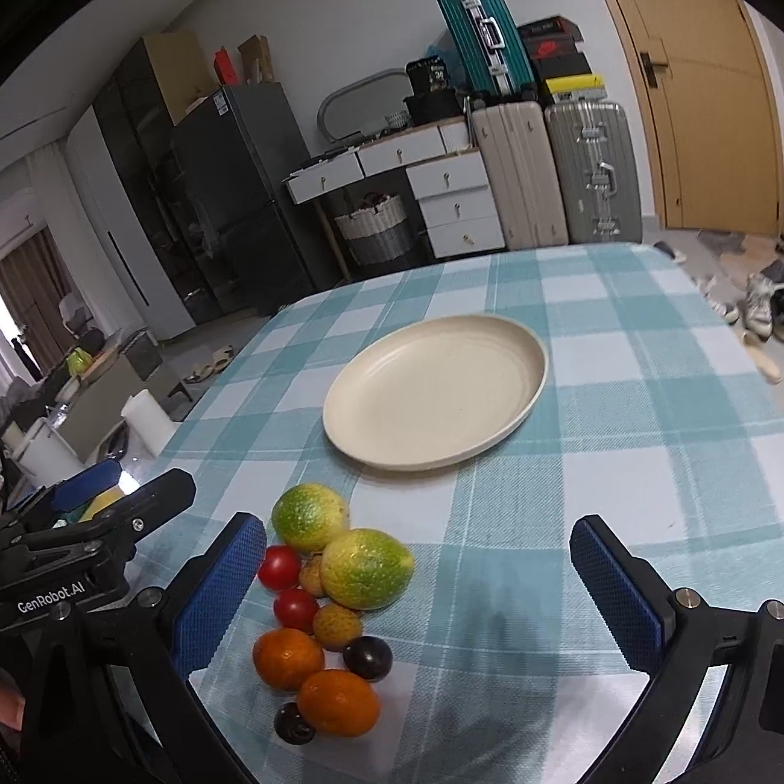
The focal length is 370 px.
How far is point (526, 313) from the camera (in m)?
0.402
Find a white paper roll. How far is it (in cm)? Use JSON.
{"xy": [144, 415], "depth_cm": 55.3}
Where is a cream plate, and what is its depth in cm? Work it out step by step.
Position in the image: (438, 390)
Opposite edges: (328, 436), (545, 349)
Apparent size = √((545 - 328)² + (436 - 349)²) = 234 px
True size ≈ 19.9 cm
Depth = focal length · true size / apparent size = 370 · 19.9 / 234 = 31.5 cm
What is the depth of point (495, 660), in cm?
16.3
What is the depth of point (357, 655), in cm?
16.4
